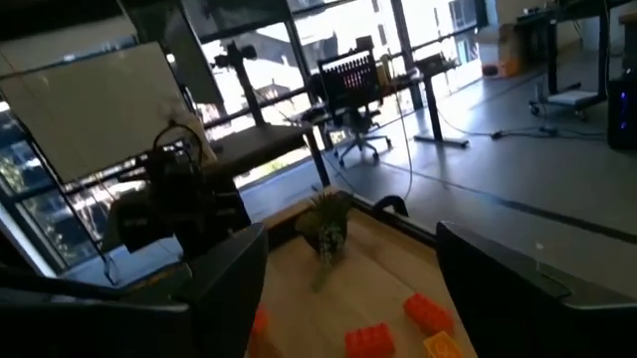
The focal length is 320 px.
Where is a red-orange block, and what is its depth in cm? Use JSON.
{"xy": [430, 316], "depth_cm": 43.6}
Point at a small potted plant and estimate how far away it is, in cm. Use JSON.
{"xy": [321, 224], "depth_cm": 65.2}
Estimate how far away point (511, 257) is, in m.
0.078
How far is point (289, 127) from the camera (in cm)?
132.4
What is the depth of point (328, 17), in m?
3.560
